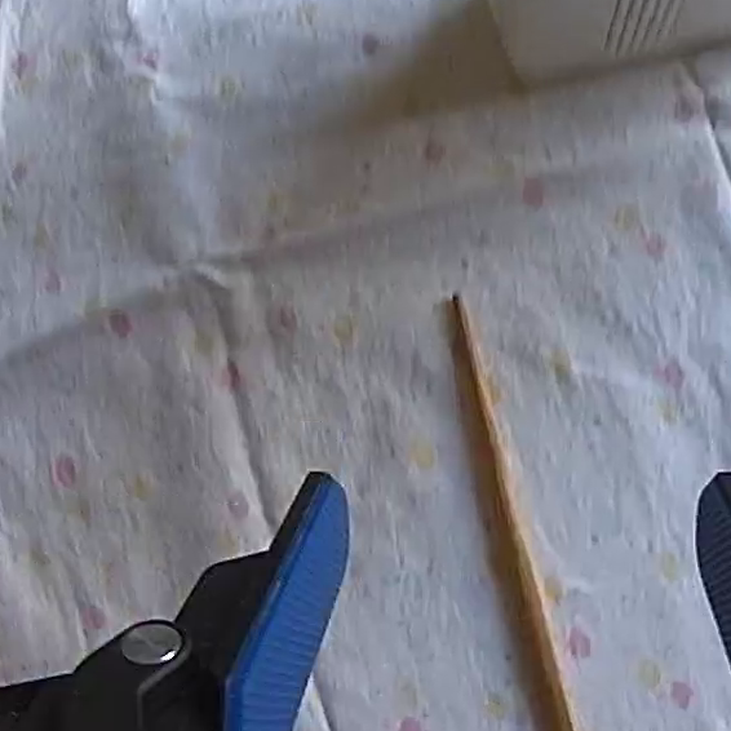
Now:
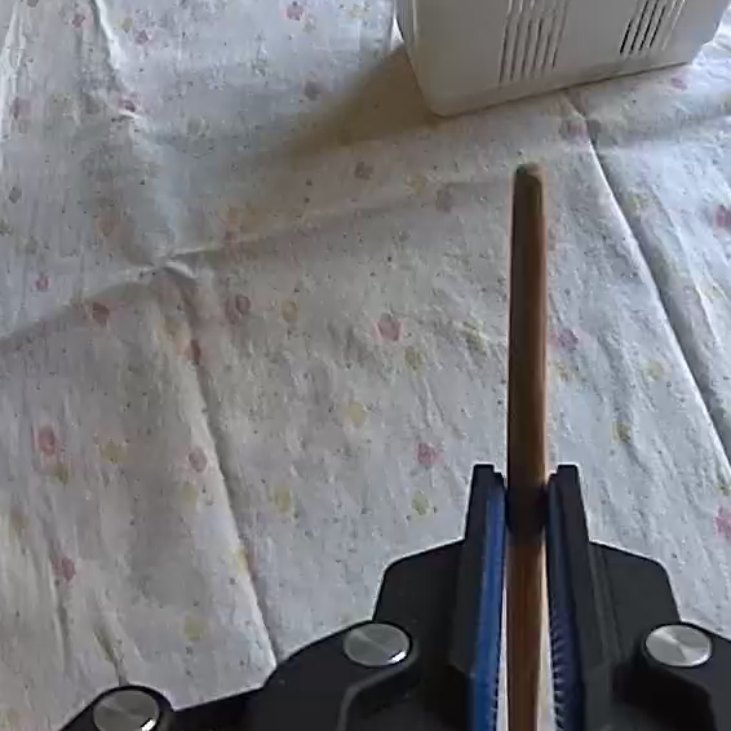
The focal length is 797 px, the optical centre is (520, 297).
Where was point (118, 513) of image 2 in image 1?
[149, 559]
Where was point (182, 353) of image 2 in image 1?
[217, 375]
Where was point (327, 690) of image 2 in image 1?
on the gripper
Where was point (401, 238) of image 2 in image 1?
[478, 239]
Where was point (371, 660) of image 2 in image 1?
on the gripper
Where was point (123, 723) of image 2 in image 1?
on the gripper
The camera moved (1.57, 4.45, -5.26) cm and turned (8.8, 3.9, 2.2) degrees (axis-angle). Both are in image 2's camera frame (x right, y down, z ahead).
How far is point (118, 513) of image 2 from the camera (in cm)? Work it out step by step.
Match in image 1: (149, 559)
Lens distortion: too large to triangulate
Estimated depth ≈ 25.8 cm
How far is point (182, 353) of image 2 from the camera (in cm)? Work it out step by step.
Match in image 1: (217, 375)
Lens distortion: too large to triangulate
Estimated depth ≈ 28.2 cm
